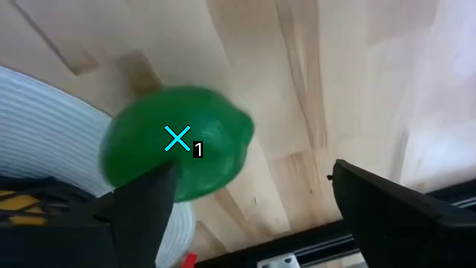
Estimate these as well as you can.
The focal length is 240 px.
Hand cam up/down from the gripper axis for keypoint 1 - up
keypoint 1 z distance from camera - 121 millimeters
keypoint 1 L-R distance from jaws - left by 40 millimeters
